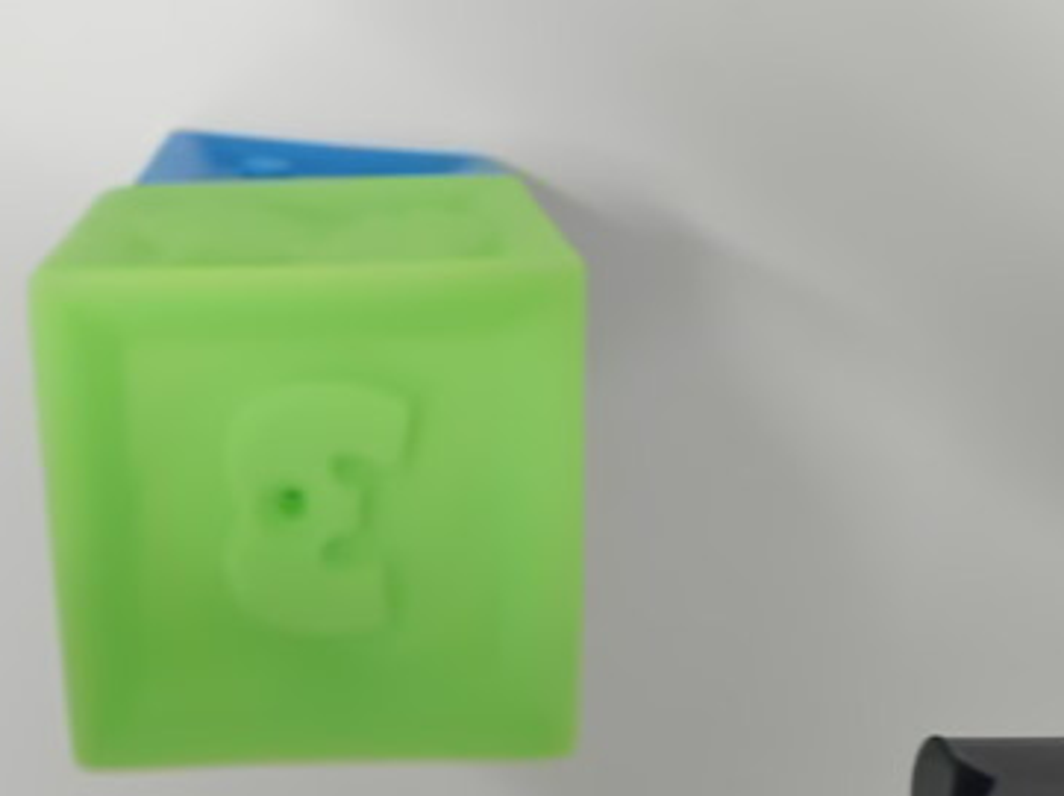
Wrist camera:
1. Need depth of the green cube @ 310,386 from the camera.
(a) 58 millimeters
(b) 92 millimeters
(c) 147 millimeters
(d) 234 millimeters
c
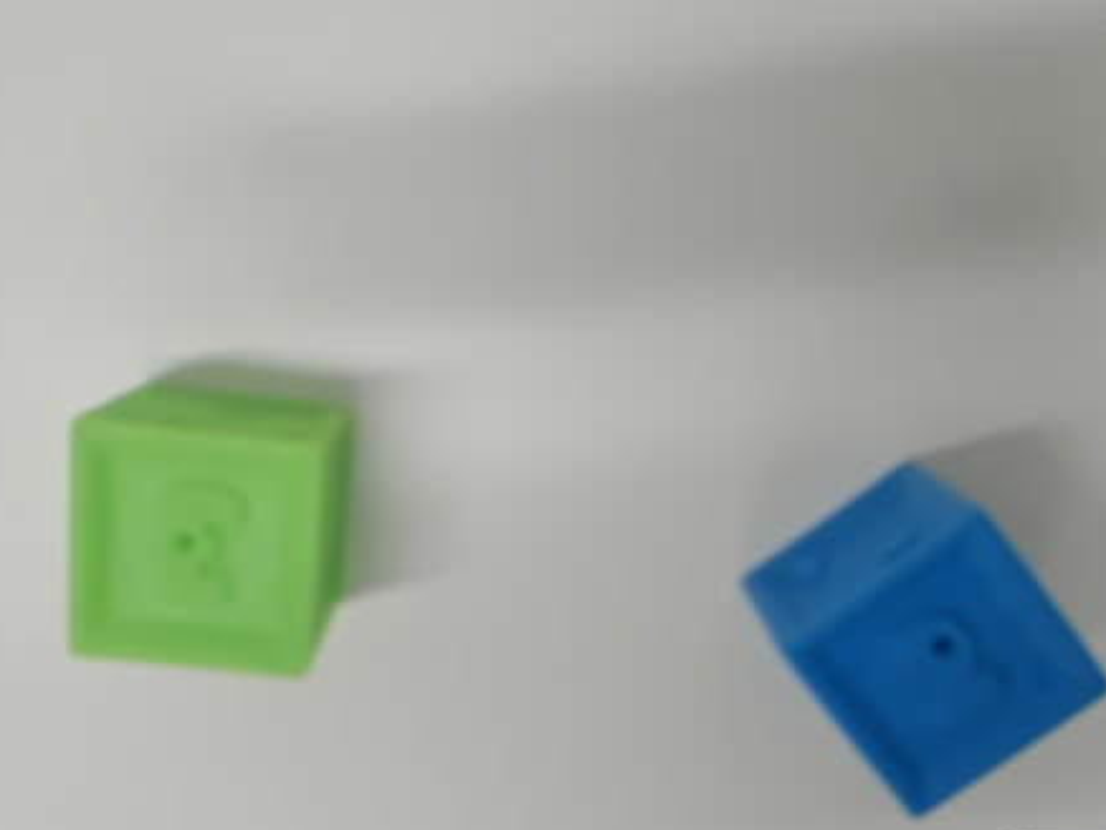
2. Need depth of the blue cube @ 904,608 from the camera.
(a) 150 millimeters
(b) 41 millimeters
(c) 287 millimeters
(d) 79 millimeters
c
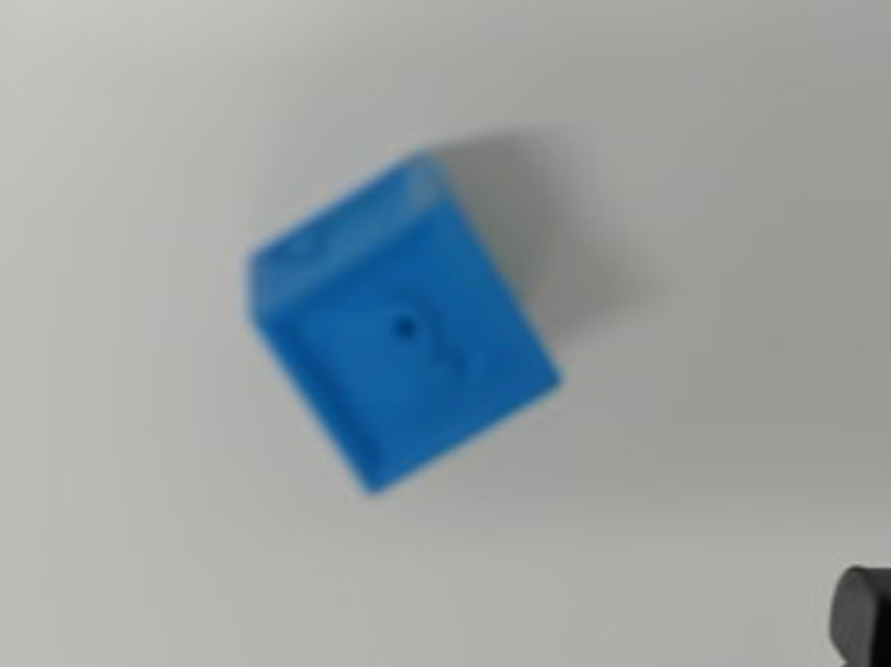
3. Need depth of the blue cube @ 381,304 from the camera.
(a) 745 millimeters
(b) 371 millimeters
b
